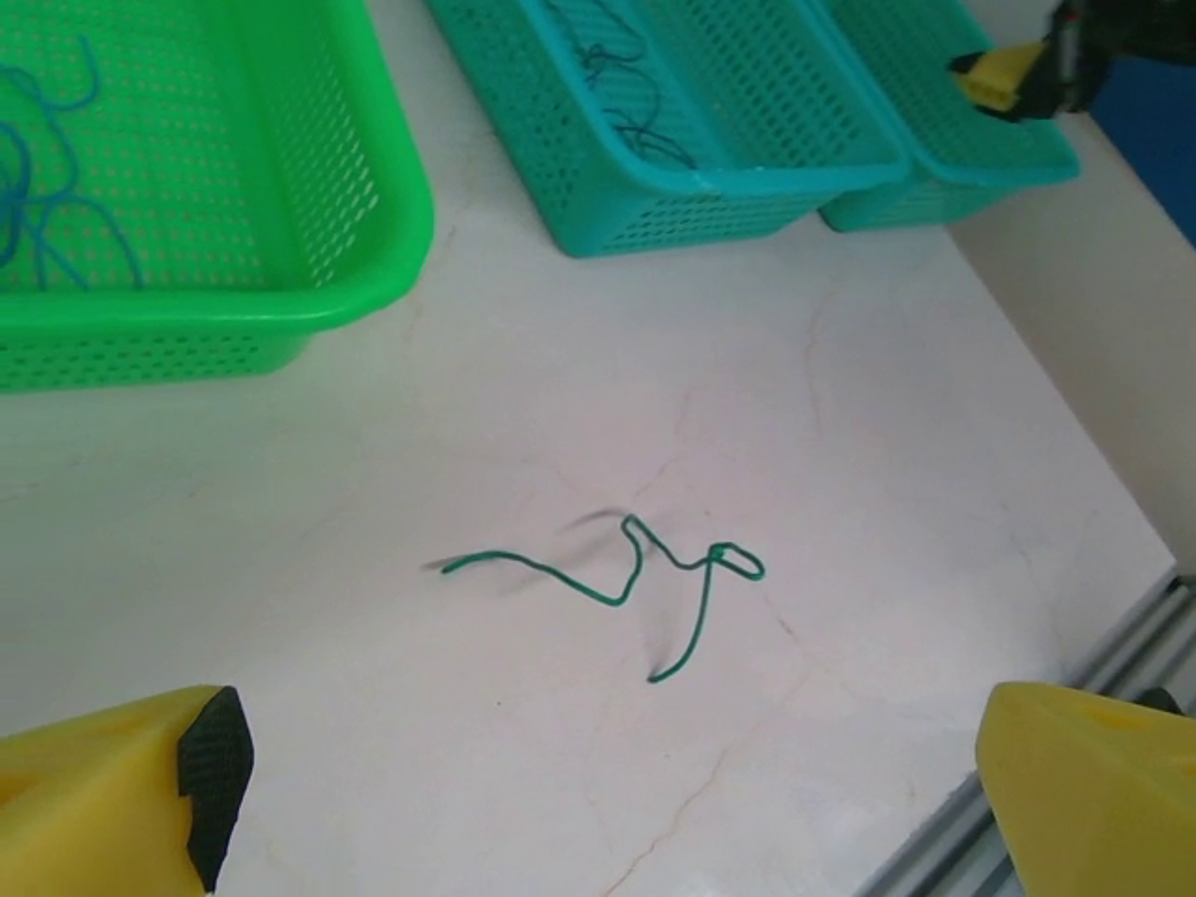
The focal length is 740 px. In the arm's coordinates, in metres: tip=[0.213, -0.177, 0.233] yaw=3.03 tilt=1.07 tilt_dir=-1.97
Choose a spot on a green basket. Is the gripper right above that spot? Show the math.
Green basket: pixel (243, 144)
Where the gripper would land: (332, 837)
Offset right in the picture ≈ -0.103 m
Offset up in the picture ≈ 0.305 m
Picture right, in the arm's axes = (cos(yaw), sin(yaw)) = (cos(3.03), sin(3.03)) = (-0.994, 0.111)
Picture up, in the arm's axes = (-sin(yaw), cos(yaw)) = (-0.111, -0.994)
Move = offset right * picture right + offset up * picture up = -0.103 * (-0.994, 0.111) + 0.305 * (-0.111, -0.994) = (0.069, -0.315) m
New position = tip + move = (0.213, -0.177) + (0.069, -0.315) = (0.282, -0.492) m
Distance to move = sqrt(0.069^2 + (-0.315)^2) = 0.322 m
Lined up (within 0.02 m)? 0.322 >= 0.02, so no
